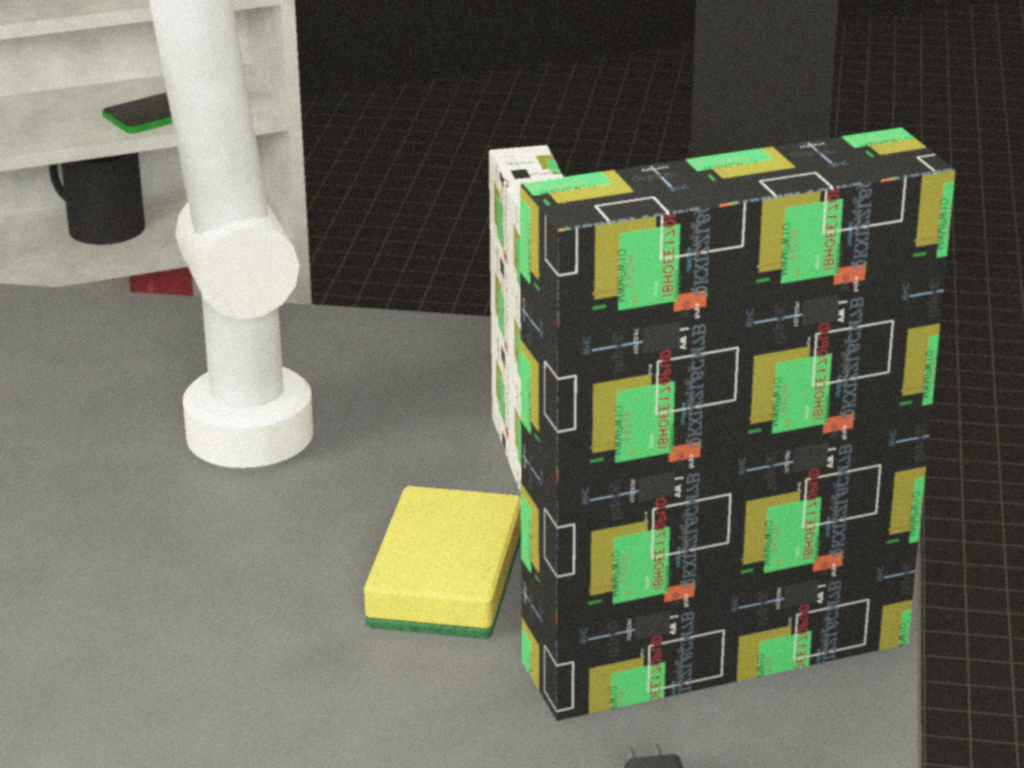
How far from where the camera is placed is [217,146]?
4.042 feet

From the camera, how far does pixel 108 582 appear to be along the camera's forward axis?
1.221 meters

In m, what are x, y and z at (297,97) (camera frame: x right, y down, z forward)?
(-0.234, -0.313, 2.439)

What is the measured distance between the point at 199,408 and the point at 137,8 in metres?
1.113

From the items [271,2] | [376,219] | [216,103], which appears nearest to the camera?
[216,103]

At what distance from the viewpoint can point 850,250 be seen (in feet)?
3.397

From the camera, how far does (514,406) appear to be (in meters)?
1.288

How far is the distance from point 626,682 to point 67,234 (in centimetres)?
155.5

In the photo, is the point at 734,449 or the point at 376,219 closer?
the point at 734,449

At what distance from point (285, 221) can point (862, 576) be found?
1.510 m

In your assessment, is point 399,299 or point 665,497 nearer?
point 665,497

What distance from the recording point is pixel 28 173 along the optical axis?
2561 millimetres

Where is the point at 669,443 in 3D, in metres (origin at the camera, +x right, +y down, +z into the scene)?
(0.074, 0.028, 1.053)

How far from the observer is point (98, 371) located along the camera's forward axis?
142.9cm

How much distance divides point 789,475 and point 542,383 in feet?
0.450

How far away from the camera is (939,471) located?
265.3 centimetres

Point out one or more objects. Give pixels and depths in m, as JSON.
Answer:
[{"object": "sponge", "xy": [444, 563], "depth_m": 1.189}]

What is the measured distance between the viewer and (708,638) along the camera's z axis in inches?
44.03
